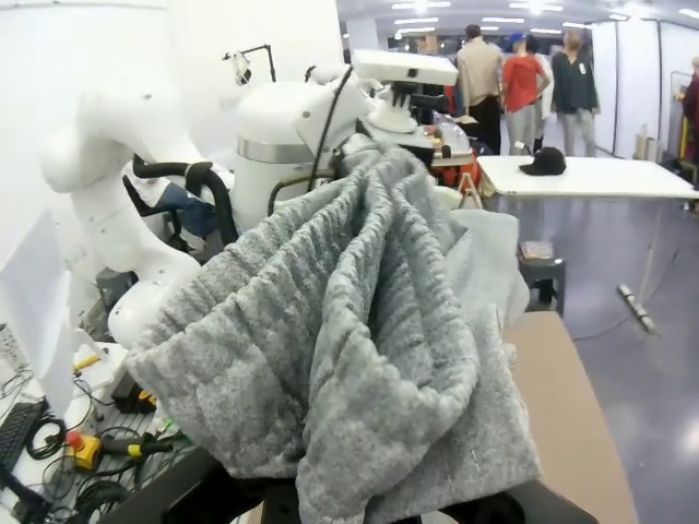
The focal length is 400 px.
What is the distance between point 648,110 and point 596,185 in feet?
12.240

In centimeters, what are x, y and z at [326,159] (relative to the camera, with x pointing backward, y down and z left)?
(-33.7, -9.9, 2.1)

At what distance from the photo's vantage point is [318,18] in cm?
327.6

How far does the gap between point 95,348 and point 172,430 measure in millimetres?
381

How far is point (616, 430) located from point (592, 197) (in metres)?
1.037

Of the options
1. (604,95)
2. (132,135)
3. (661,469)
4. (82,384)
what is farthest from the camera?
(604,95)

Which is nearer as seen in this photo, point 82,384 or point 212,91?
point 82,384

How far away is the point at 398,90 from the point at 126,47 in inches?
143.95

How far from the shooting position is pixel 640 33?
336.1 cm

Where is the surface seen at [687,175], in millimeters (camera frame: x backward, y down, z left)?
(-3040, -1052, -3617)

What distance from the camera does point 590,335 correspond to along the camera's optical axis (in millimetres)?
1905

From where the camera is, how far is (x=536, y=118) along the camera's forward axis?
3.387m

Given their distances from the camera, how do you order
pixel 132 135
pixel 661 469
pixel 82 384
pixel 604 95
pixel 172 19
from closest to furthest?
pixel 132 135 < pixel 82 384 < pixel 661 469 < pixel 172 19 < pixel 604 95

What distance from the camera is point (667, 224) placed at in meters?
2.785

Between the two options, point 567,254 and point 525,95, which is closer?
point 567,254

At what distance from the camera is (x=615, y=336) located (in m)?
1.852

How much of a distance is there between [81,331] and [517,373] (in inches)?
42.51

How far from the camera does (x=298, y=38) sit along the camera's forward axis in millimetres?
3363

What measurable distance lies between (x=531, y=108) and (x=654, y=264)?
1.855m

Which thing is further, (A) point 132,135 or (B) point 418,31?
(B) point 418,31

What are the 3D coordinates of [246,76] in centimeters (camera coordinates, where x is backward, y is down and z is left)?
(-223.9, -123.9, 65.2)

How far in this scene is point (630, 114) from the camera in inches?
159.07

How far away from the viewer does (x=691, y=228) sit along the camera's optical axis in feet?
8.737
